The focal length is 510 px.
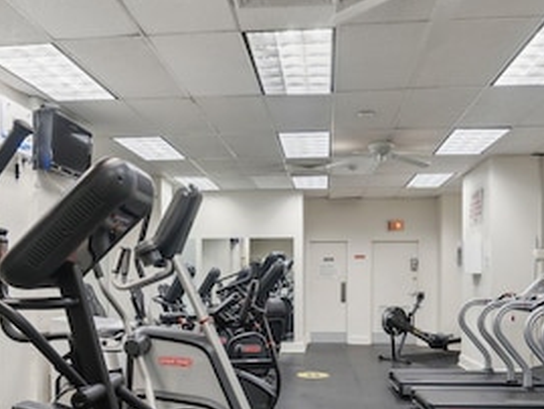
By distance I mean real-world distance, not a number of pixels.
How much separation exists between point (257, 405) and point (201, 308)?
6.42 feet

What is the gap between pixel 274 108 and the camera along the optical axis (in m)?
4.82

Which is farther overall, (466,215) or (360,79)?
(466,215)

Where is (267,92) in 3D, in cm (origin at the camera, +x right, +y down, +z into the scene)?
(-3, -88, 444)

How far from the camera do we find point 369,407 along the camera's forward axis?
15.7 feet

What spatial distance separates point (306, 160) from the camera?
677 centimetres

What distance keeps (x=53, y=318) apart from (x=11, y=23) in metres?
2.51

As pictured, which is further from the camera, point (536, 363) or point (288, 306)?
point (288, 306)

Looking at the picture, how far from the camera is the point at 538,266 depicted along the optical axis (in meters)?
6.50

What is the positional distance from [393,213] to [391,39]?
671cm

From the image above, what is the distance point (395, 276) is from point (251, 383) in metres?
6.39

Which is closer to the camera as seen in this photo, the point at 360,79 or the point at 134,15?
the point at 134,15

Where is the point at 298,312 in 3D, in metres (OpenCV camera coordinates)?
(0.45, 1.88, 8.43)

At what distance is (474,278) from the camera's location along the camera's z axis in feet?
23.8

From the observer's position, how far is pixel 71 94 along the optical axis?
4.51m

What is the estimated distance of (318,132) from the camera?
5.59m

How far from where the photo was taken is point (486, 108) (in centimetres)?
490

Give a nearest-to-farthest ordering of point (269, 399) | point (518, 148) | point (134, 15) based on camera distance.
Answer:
point (134, 15) → point (269, 399) → point (518, 148)

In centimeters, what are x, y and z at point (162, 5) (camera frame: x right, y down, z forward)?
(-62, -109, 312)

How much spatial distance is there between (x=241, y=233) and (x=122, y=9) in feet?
18.8

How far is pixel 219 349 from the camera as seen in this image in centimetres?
244

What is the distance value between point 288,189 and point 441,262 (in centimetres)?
334

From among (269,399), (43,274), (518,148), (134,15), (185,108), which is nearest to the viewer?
(43,274)
